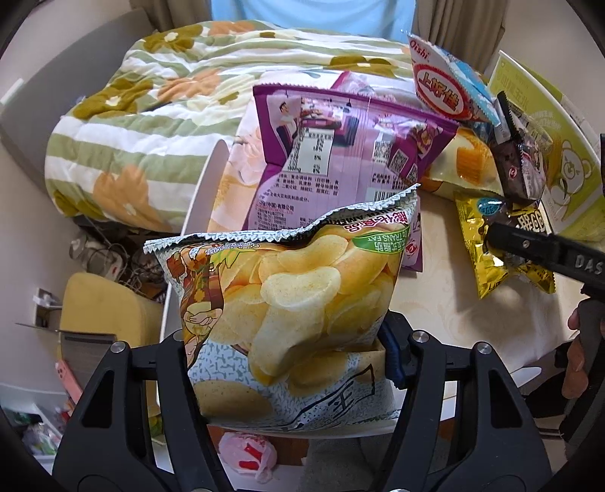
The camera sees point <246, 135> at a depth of 0.223 metres.
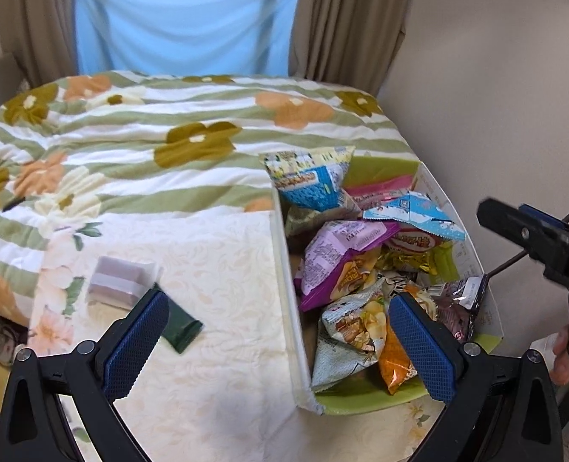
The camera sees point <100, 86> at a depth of 0.813 metres.
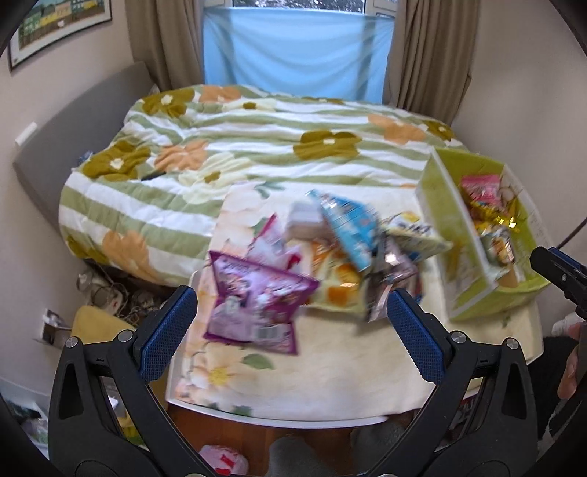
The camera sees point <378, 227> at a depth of 0.295 metres.
